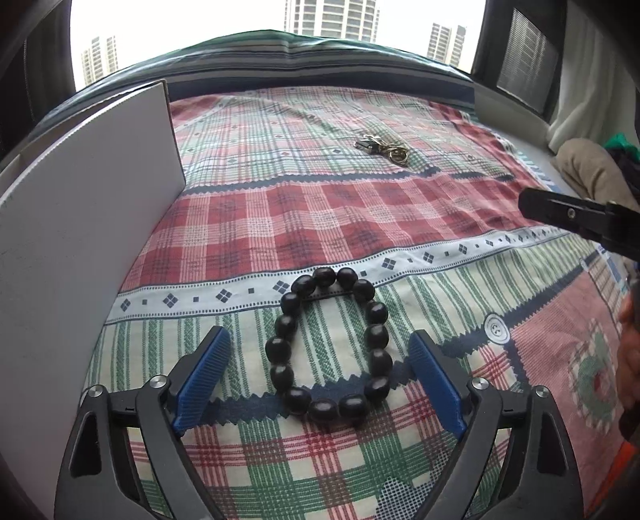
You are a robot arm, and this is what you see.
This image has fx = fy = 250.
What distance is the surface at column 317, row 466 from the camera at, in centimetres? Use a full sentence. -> From the lens, the surface at column 317, row 466 is about 7.9 centimetres away.
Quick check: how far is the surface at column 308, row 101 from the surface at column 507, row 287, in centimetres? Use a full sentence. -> The surface at column 507, row 287 lies at a distance from the surface at column 308, row 101 of about 39.8 centimetres.
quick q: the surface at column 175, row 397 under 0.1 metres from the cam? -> Yes
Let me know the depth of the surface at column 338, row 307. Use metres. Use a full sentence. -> The camera sees the surface at column 338, row 307 at a depth of 0.129 metres.
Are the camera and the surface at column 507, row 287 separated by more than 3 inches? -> Yes
